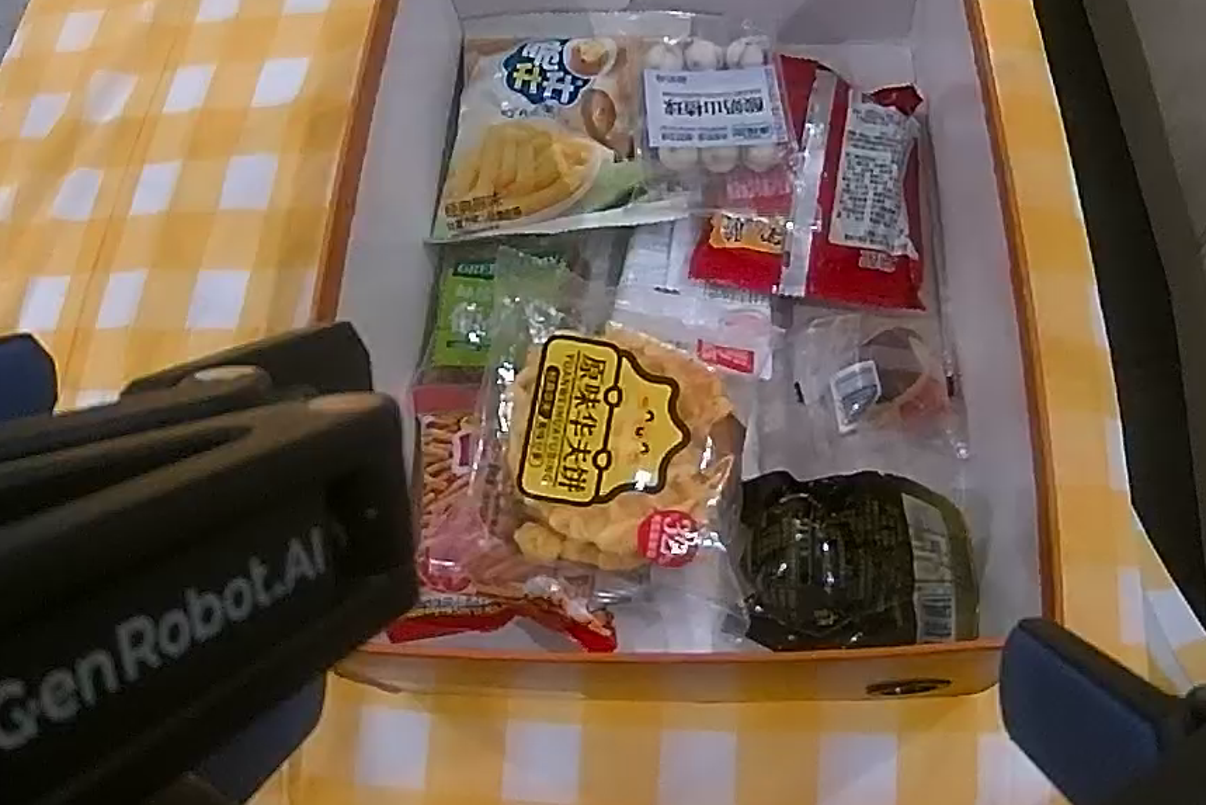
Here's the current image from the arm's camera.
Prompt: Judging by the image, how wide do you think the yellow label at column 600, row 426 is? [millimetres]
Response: approximately 51 millimetres

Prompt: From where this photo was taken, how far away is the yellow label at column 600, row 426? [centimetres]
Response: approximately 33.4 centimetres

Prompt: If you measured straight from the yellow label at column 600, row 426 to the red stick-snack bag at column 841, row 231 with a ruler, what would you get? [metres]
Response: approximately 0.122 metres

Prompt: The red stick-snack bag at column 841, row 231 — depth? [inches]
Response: approximately 15.2 inches

